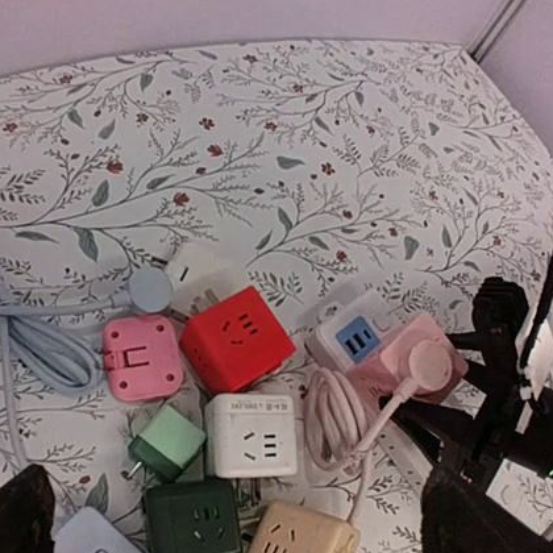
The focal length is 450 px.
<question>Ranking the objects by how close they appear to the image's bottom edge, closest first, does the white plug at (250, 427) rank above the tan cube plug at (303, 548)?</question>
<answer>No</answer>
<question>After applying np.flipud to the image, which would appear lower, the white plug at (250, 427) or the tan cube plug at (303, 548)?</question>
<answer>The white plug</answer>
